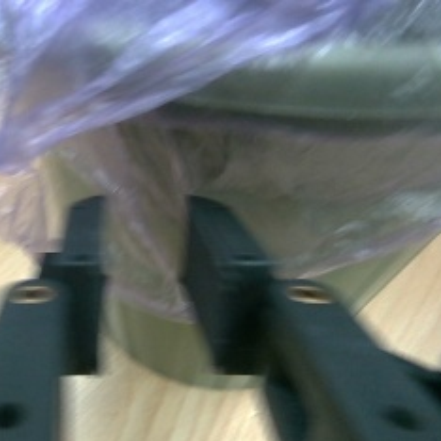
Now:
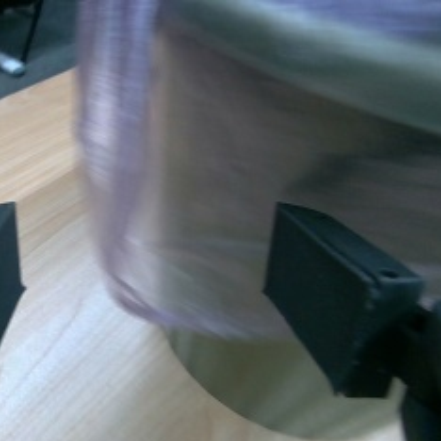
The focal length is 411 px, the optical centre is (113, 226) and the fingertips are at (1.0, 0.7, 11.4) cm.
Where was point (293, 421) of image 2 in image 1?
[200, 375]
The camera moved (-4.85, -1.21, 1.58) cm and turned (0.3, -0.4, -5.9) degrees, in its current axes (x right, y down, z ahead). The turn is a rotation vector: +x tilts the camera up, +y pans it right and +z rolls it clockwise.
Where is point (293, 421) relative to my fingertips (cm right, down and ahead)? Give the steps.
Match in image 1: (200, 375)
Lens distortion: small
With the camera's turn undone = (200, 375) rotated by (-0.3, 0.4, 5.9) degrees = (187, 386)
Disparity in x = 187 - 293 = -106 px
Pixels from centre = 187 - 113 = 74 px
Depth = (focal length · move right - pixels from centre · move ahead) / disparity = (411 · (-4.85) - 74 · 1.58) / (-106) = (-1993.35 - 116.92) / (-106) = -2110.27 / (-106) = 19.9 cm
Right of the camera = (x - centre x) · depth / focal length = (293 - 113) · 19.9 / 411 = 8.7 cm
Down from the camera = (y - centre y) · depth / focal length = (421 - 226) · 19.9 / 411 = 9.4 cm
From the fingertips = (right, down, depth) - fingertips = (8.7, 9.4, 19.9) - (1.0, 0.7, 11.4) = (7.7, 8.7, 8.5) cm
Between the fingers? no
